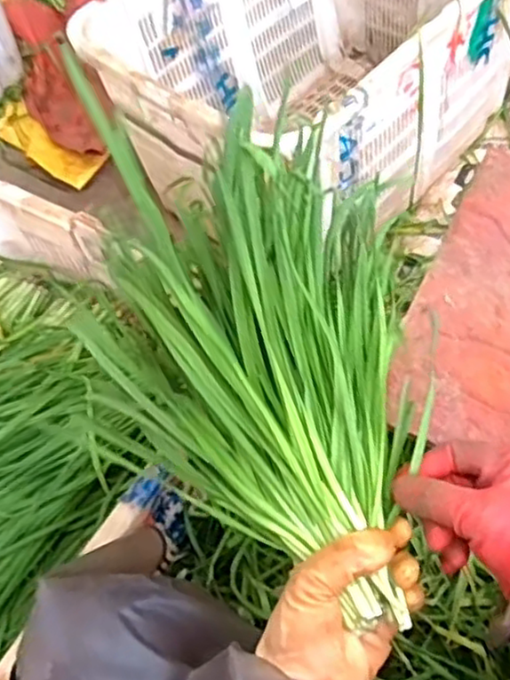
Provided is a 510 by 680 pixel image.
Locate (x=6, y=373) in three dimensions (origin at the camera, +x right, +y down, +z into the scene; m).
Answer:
(-0.285, 0.043, 0.841)

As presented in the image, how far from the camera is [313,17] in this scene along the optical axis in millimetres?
1516

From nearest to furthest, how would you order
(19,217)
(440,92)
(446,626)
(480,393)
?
(446,626)
(480,393)
(19,217)
(440,92)

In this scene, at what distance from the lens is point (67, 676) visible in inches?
16.27

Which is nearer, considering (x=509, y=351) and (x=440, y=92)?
(x=509, y=351)

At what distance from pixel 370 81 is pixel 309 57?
66.7 cm

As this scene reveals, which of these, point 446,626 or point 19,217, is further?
point 19,217

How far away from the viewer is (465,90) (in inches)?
46.65

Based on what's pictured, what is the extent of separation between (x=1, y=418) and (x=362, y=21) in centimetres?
122.1

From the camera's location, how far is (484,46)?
1169mm

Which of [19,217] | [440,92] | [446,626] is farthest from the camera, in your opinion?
[440,92]

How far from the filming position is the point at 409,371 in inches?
25.96

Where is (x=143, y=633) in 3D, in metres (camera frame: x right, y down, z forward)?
(-0.073, 0.193, 0.442)

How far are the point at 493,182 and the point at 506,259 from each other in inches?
4.36

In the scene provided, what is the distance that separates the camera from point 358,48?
1606 mm

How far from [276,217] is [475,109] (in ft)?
2.983

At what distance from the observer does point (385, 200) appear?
1.143 metres

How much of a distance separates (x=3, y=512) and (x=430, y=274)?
53.1cm

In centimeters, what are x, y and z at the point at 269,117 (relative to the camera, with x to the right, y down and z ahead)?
(3.9, -47.0, 153.6)

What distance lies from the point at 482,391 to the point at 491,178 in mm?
281

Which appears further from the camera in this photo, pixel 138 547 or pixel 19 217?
pixel 19 217

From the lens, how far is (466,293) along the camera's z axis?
0.700 metres

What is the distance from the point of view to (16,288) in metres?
0.956
